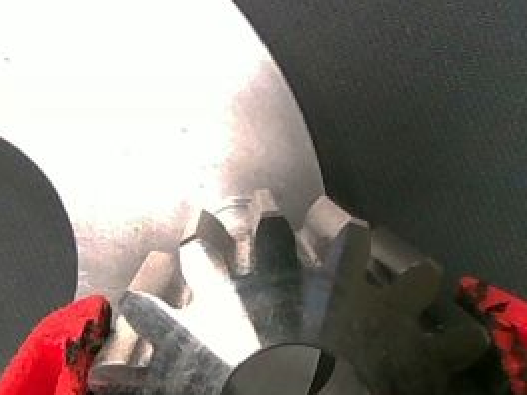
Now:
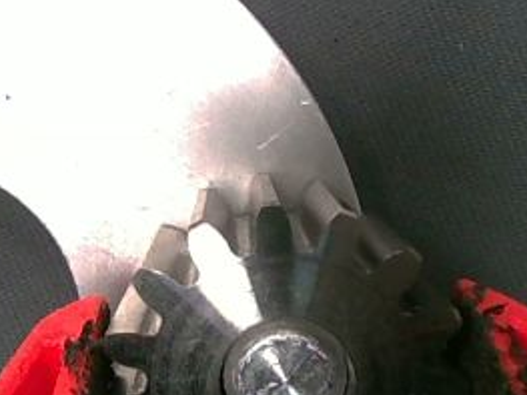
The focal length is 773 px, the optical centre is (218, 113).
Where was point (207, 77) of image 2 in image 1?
[185, 54]
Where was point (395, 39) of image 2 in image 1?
[350, 22]
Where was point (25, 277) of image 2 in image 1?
[27, 227]
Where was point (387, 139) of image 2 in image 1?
[343, 109]
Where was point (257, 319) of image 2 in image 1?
moved
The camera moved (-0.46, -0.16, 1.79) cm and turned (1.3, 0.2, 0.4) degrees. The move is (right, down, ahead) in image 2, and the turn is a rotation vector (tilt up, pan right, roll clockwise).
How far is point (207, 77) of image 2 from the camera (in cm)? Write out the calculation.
Same point in image 1: (185, 54)
Lens distortion: small
Corrected for the turn = (185, 54) rotated by (-1.3, -0.2, -0.4) degrees = (182, 72)
Shift in x = 182 − 207 = -25 px
Pixels from centre = 182 − 218 = -36 px
Depth = (focal length × move right − pixels from centre × move ahead) ÷ shift = (773 × (-0.46) − (-36) × 1.79) ÷ (-25) = (-355.58 − (-64.44)) ÷ (-25) = -291.14 ÷ (-25) = 11.6 cm
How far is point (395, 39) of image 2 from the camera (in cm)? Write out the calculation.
Same point in image 1: (350, 22)
Lens distortion: small
Corrected for the turn = (350, 22) rotated by (-1.3, -0.2, -0.4) degrees = (346, 39)
Shift in x = 346 − 395 = -49 px
Pixels from centre = 346 − 218 = 128 px
Depth = (focal length × move right − pixels from centre × move ahead) ÷ shift = (773 × (-0.46) − 128 × 1.79) ÷ (-49) = (-355.58 − 229.12) ÷ (-49) = -584.7 ÷ (-49) = 11.9 cm
